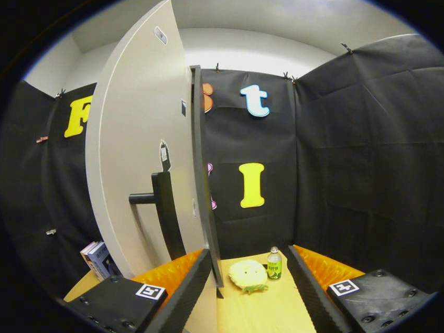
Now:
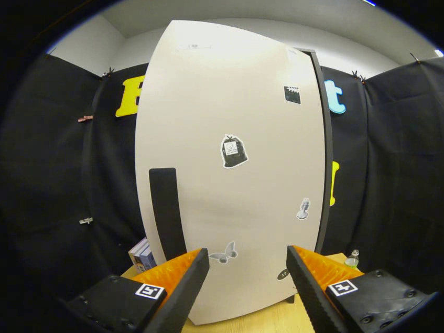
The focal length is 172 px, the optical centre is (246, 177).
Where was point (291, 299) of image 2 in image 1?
[219, 294]
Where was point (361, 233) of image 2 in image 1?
[301, 229]
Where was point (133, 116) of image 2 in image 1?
[78, 135]
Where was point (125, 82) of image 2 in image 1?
[72, 104]
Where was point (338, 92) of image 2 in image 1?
[263, 95]
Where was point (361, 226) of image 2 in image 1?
[299, 223]
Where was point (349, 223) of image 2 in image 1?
[286, 221]
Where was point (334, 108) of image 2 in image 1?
[255, 112]
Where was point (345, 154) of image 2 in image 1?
[270, 155]
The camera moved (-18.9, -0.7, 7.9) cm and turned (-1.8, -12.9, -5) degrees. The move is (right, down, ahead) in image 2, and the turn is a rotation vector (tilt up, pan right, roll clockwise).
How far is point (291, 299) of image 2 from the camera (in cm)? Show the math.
Match in image 1: (219, 294)
Lens distortion: too large to triangulate
Estimated depth ≈ 43.7 cm
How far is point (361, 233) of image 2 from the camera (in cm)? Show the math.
Match in image 1: (301, 229)
Lens distortion: too large to triangulate
Estimated depth ≈ 85.2 cm
